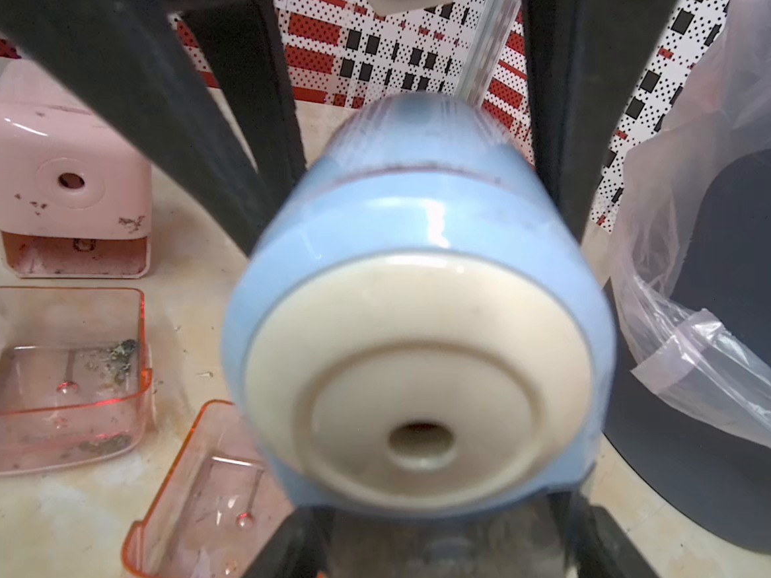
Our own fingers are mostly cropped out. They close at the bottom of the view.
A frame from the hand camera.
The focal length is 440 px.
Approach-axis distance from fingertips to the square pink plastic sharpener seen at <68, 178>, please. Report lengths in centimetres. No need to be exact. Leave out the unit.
12
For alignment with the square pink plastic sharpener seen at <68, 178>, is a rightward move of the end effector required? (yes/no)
No.
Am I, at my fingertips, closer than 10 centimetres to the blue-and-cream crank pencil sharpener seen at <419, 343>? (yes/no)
Yes.
